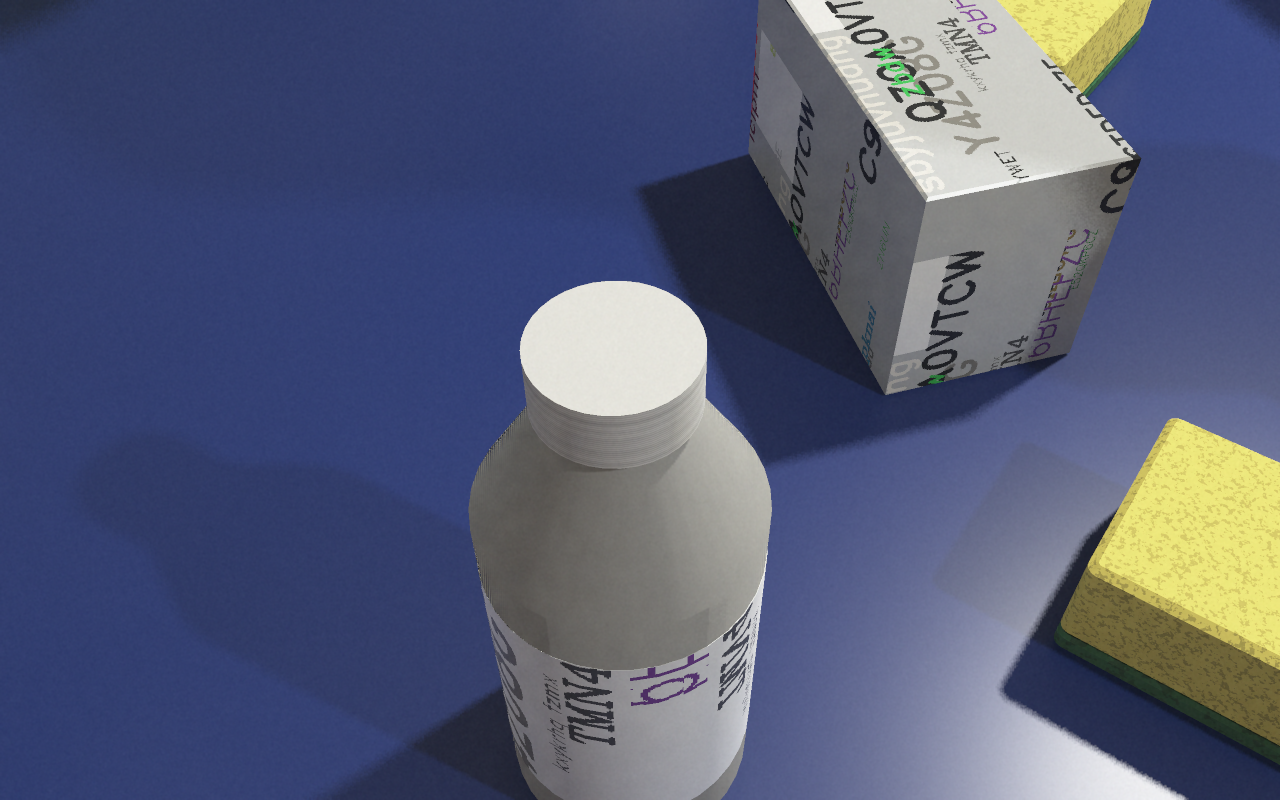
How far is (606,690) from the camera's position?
0.722ft

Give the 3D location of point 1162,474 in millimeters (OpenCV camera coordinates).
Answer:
(130, 19, 298)

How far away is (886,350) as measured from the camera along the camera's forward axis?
0.354 meters

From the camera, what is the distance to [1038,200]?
1.044ft

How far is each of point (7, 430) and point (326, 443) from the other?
97 millimetres

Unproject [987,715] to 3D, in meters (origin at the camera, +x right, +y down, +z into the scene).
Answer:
(0.085, 0.077, 0.294)

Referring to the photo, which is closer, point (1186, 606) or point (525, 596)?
point (525, 596)

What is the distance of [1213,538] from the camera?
28.5 cm

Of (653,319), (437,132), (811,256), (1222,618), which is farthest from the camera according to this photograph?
(437,132)

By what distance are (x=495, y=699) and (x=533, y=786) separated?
2.8 cm

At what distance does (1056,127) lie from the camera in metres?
0.325

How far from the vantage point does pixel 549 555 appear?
0.665 feet

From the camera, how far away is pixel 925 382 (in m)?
0.364

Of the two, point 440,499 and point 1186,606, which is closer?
point 1186,606

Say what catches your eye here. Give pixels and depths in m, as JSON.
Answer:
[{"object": "bottle", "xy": [622, 554], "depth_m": 0.200}]

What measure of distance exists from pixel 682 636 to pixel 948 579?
0.134 m

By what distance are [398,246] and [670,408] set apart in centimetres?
24.9

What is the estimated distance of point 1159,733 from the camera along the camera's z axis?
0.954 ft
